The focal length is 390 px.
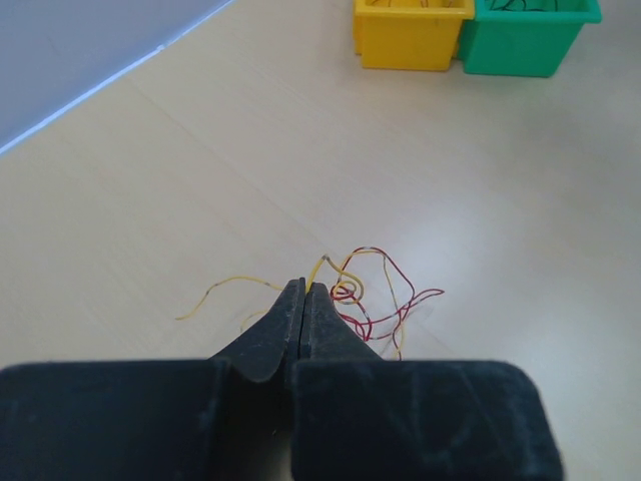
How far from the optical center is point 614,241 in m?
0.362

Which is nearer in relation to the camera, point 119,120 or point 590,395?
point 590,395

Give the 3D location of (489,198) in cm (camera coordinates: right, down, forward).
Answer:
(16.4, -4.7, 38.6)

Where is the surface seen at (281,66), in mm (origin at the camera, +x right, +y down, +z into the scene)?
(-50, -217, 472)

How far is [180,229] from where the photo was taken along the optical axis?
382 mm

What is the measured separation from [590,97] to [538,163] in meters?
0.119

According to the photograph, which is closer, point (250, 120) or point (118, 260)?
point (118, 260)

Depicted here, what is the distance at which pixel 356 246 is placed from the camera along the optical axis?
36.9 cm

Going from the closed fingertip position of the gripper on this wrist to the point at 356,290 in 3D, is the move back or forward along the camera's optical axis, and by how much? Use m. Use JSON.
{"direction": "forward", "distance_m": 0.201}

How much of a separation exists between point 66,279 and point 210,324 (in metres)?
0.149

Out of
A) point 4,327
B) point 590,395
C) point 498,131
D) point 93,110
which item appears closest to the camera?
point 590,395

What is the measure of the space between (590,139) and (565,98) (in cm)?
5.9

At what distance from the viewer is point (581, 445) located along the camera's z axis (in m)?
0.293

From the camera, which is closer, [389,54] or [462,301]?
[462,301]

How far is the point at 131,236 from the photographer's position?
380 millimetres

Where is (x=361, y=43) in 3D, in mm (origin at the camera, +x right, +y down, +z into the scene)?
(44, -236, 454)

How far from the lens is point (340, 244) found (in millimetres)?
370

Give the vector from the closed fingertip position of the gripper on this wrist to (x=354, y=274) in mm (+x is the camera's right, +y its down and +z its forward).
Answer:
(34, 9, 208)

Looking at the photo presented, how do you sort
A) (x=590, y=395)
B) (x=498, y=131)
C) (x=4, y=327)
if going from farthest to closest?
(x=498, y=131) > (x=4, y=327) > (x=590, y=395)

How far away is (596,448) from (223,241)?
0.349m

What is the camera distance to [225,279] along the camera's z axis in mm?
359

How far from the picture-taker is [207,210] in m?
0.390

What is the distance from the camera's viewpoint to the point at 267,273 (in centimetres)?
36.0

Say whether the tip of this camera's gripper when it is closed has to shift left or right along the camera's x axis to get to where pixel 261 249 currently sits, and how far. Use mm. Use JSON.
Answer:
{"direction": "left", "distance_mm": 52}

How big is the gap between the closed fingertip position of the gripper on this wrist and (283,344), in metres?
0.063

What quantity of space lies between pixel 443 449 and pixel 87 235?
428 mm

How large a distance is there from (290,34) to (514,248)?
37.3cm
